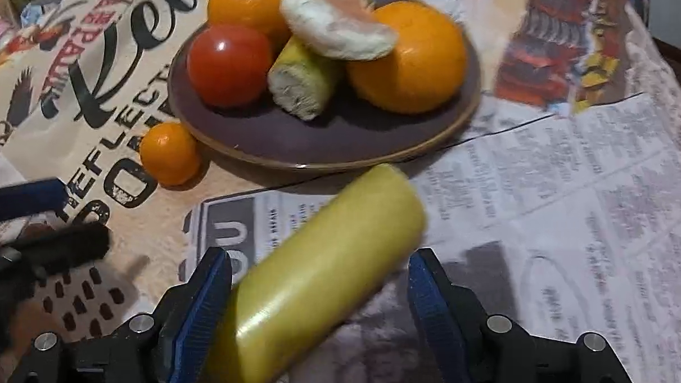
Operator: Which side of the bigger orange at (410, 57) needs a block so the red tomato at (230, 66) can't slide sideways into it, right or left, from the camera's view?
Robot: left
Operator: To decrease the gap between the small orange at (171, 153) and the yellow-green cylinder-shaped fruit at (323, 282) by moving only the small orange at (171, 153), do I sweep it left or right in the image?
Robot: right
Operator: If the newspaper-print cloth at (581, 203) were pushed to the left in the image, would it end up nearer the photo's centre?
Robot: yes
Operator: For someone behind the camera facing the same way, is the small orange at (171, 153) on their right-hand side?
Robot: no
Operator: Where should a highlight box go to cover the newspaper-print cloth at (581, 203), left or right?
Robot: right
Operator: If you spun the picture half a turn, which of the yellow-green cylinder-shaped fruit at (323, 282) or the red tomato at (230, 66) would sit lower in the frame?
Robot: the red tomato
